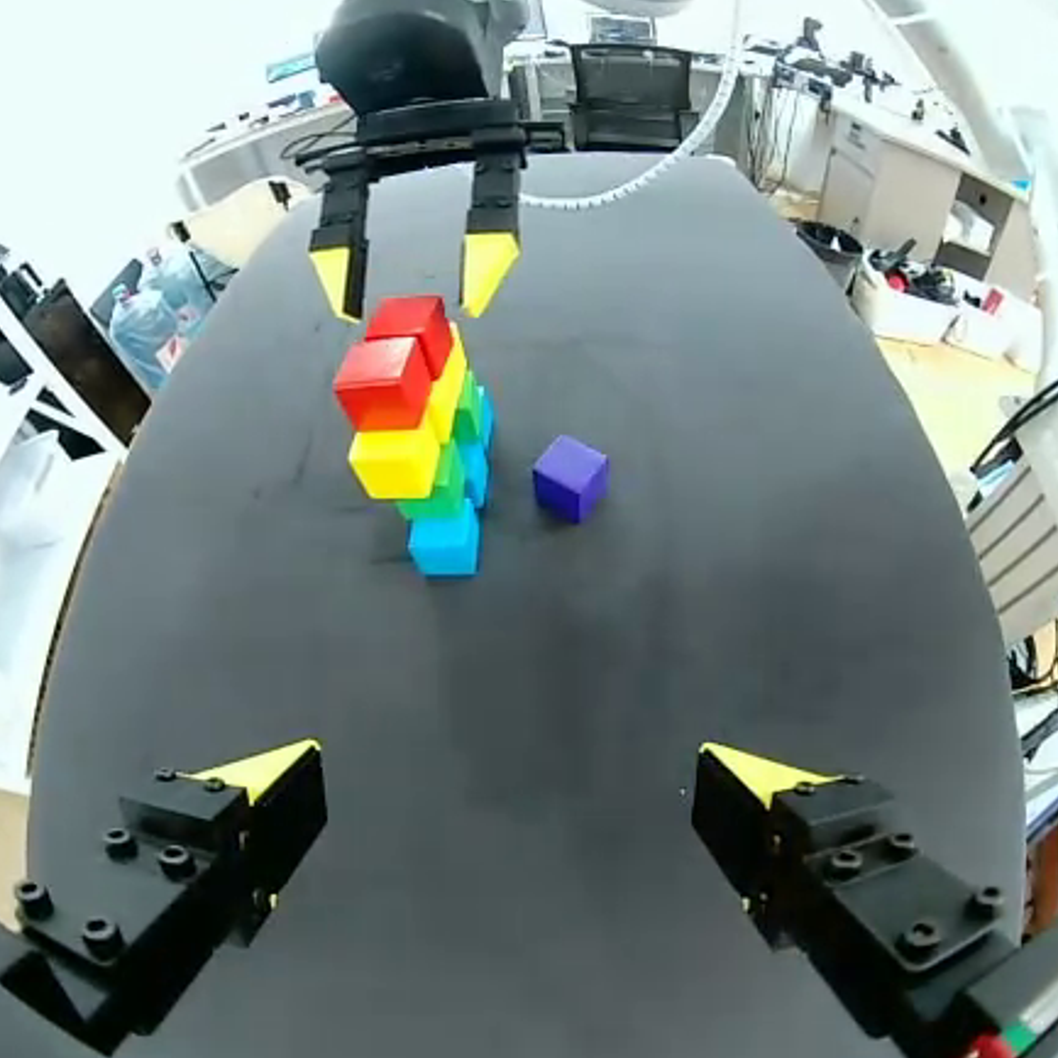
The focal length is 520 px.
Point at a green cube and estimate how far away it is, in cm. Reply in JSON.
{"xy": [443, 502], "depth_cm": 24.7}
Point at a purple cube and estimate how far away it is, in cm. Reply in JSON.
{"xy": [568, 472], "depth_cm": 26.7}
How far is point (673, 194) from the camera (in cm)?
48.8
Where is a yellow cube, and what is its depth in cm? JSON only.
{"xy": [394, 465], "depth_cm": 21.2}
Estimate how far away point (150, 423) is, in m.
0.400
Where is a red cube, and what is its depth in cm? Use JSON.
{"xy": [382, 379], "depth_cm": 19.2}
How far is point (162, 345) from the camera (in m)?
1.576
